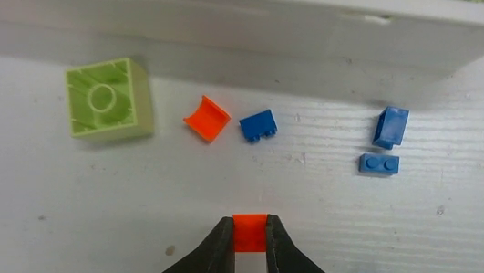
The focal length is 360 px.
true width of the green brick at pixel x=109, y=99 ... 4 centimetres.
